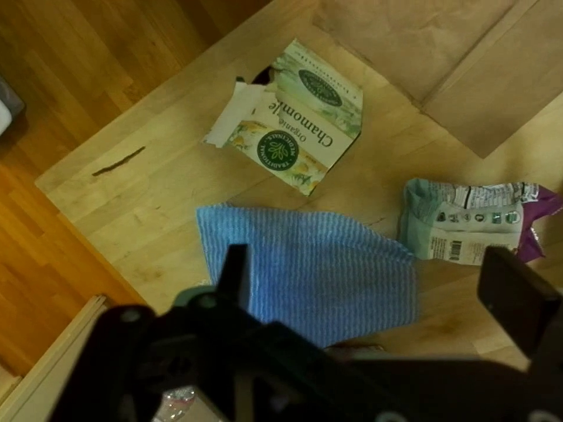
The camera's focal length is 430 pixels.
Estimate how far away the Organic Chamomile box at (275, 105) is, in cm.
30.3
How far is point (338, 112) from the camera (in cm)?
30.7
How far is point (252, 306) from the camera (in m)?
0.475
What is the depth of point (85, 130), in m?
1.557
